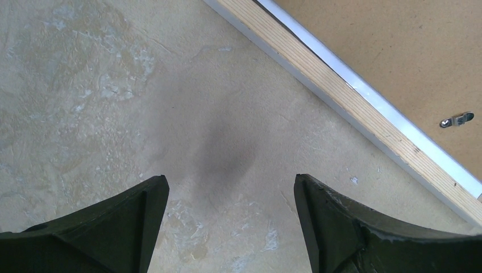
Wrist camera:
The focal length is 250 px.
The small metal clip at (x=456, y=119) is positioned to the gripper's right.
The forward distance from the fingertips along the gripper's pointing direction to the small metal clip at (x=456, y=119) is 3 in.
